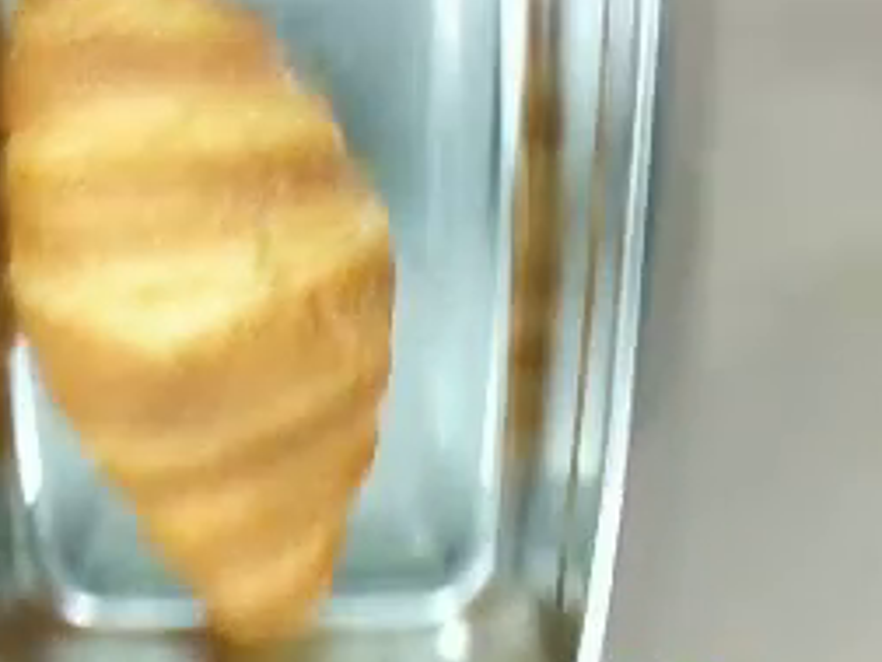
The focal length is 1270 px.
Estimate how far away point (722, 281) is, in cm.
26.2
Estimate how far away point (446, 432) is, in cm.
27.1
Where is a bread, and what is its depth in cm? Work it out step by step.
Pixel: (194, 222)
Opposite edges: (37, 354), (361, 175)
Size in the image = √((361 − 37)² + (354 − 175)²) = 370 px
Physical size ≈ 6.5 cm
Depth = focal length × physical size ÷ size in the image = 1270 × 6.5 ÷ 370 = 22.3 cm
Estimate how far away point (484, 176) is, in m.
0.250
